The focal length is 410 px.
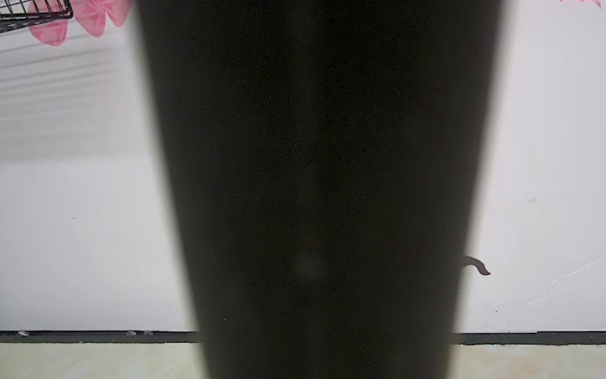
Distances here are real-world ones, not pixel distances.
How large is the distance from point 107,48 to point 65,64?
5.6 centimetres

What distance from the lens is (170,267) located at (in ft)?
1.661

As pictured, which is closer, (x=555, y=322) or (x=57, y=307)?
(x=555, y=322)

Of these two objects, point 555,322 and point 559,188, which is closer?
point 559,188

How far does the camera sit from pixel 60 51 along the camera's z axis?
1.488 feet

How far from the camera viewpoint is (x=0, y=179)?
531mm

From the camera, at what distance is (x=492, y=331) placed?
42.5 cm

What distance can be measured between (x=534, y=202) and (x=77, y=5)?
18.98 inches

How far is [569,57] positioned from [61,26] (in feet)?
1.588

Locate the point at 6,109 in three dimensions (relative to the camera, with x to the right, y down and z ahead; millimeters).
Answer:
(-333, -82, 495)

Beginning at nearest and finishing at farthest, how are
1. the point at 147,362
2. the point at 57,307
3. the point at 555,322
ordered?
1. the point at 555,322
2. the point at 147,362
3. the point at 57,307

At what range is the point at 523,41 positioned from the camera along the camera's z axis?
349 millimetres

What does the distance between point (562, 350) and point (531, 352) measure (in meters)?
0.028

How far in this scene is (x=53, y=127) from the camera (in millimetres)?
487

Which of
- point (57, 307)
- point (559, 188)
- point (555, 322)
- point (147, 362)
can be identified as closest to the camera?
point (559, 188)

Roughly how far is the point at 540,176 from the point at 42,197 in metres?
0.565

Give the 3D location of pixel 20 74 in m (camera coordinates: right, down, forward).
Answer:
(-0.304, -0.113, 0.475)

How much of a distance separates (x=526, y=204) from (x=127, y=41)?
1.390ft

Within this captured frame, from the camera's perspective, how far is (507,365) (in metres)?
0.352

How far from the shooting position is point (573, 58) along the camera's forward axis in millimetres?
343

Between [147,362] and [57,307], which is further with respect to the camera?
[57,307]

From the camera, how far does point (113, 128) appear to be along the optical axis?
46.9cm

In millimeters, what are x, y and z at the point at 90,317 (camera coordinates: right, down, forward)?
(-287, 164, 564)
